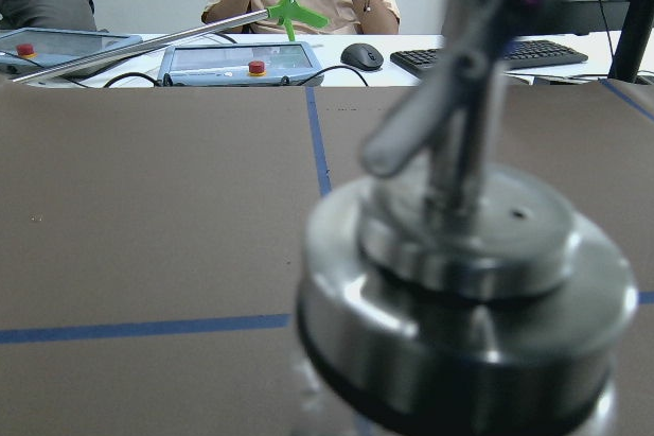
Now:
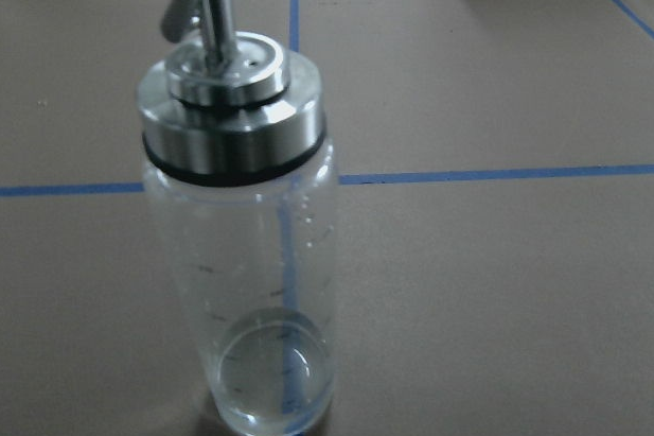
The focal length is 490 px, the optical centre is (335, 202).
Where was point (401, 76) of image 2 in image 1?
hidden
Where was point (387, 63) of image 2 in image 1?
hidden
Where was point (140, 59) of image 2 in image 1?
[151, 169]
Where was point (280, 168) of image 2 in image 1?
moved
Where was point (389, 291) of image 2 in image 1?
out of view
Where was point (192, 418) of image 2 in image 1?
out of view
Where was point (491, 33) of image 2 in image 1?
[523, 139]
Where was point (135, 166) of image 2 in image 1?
[150, 299]
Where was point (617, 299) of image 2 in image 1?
out of view
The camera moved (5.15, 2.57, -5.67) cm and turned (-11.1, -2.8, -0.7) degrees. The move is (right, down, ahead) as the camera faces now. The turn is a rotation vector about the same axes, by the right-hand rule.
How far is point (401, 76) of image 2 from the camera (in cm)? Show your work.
Match in image 1: hidden, so can't triangulate
Estimated depth: about 46.7 cm
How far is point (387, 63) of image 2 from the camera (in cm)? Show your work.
Match in image 1: hidden, so can't triangulate
Estimated depth: about 48.5 cm
